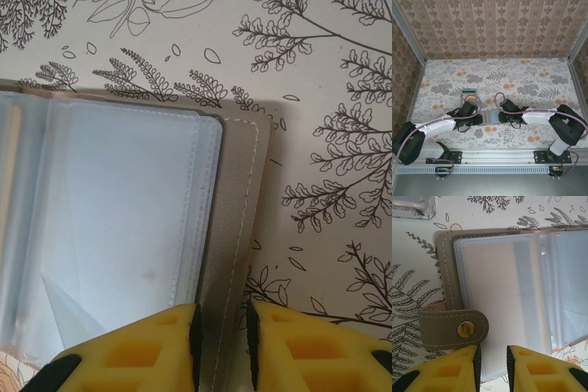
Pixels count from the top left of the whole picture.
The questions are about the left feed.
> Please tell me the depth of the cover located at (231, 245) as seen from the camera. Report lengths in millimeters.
94 millimeters
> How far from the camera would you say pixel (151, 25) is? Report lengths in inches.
4.3 inches
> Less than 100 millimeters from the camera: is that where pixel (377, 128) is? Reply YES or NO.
YES
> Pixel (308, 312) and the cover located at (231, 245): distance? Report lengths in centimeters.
3.0 centimeters
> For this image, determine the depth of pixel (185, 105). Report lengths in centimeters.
10.5 centimeters
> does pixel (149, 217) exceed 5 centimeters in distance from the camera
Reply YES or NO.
YES
